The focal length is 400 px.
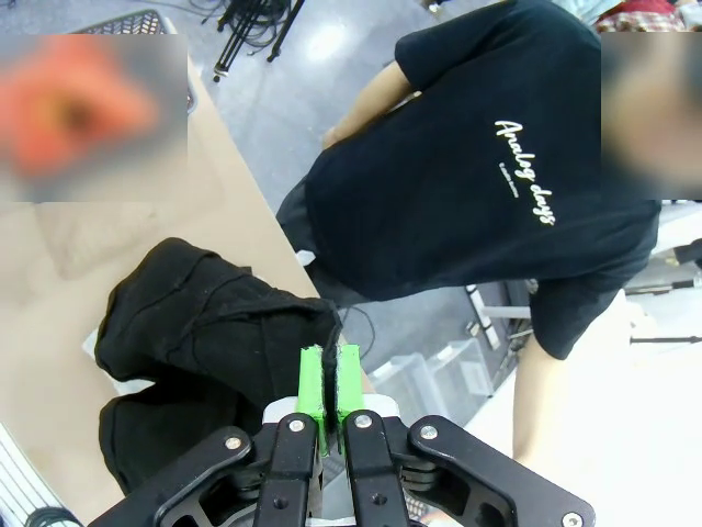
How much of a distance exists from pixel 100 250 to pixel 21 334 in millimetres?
190

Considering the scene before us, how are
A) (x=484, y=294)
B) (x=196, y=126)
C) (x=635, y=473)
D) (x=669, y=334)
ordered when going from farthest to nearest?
(x=484, y=294), (x=669, y=334), (x=635, y=473), (x=196, y=126)

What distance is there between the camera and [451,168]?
1.874 feet

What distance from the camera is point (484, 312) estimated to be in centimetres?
217.9

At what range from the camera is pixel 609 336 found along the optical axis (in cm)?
136.0

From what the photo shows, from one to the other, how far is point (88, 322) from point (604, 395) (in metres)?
1.68

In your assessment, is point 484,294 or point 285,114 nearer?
point 285,114

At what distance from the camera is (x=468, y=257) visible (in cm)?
61.5

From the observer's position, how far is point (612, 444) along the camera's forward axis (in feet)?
4.43

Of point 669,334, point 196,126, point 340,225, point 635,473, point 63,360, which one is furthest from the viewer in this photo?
point 669,334

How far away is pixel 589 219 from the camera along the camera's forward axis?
472 millimetres

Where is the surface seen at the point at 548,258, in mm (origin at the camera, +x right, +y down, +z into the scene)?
(292, -20, 539)

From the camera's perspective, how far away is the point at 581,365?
121.2 centimetres

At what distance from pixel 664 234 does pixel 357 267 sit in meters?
2.38

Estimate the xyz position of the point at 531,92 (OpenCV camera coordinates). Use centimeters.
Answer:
(23.6, -23.4, 44.9)

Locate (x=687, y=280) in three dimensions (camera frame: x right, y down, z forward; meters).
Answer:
(2.146, 0.051, 1.896)

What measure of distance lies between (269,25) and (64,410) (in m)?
1.88

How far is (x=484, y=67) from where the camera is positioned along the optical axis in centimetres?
48.7

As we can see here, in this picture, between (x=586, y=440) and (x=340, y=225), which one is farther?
(x=586, y=440)

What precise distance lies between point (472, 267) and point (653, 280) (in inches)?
98.96

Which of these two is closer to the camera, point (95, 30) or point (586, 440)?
point (95, 30)

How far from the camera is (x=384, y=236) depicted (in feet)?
2.34

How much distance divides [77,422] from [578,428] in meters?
1.45
